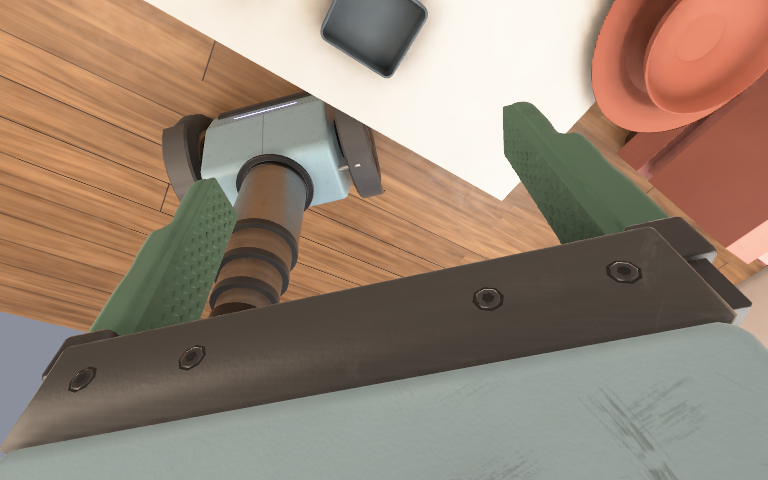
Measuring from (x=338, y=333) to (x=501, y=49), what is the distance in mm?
534

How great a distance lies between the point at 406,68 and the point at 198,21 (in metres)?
0.256

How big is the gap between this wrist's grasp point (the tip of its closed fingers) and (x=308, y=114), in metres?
0.925

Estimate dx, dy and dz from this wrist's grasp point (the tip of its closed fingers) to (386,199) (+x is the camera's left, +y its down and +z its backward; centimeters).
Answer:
(-1.9, -12.9, -134.9)

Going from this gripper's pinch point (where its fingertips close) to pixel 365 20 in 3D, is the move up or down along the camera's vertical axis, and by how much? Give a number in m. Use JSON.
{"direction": "up", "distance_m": 0.236}

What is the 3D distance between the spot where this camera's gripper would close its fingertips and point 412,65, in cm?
40.8

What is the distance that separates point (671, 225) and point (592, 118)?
149.7cm

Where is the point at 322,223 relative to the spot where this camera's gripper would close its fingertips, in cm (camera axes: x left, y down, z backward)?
(24.0, -3.8, -140.1)

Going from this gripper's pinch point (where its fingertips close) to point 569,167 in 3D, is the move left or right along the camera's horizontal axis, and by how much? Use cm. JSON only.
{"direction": "right", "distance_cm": 5.8}

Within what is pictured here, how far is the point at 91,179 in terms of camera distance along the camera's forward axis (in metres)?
1.352

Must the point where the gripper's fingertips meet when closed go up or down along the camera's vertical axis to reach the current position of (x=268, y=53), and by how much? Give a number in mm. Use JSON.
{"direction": "up", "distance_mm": 205}

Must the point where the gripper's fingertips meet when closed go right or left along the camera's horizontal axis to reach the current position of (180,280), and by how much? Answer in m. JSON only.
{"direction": "left", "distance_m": 0.051}

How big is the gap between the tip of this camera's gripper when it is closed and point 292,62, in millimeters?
408

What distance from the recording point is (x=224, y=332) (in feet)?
0.222

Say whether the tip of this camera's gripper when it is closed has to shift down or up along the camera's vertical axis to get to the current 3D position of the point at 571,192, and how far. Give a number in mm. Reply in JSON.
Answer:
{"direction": "down", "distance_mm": 17}

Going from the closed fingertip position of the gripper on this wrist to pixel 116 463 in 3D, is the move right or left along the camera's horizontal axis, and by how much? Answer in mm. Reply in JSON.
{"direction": "left", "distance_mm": 28}

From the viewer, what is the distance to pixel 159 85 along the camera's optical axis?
46.07 inches

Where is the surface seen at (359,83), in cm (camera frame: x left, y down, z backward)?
(3.3, -20.9, -51.2)

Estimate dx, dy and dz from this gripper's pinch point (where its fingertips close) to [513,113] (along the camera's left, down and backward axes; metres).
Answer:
(-0.054, -0.014, 0.018)

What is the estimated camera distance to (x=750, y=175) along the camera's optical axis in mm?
987
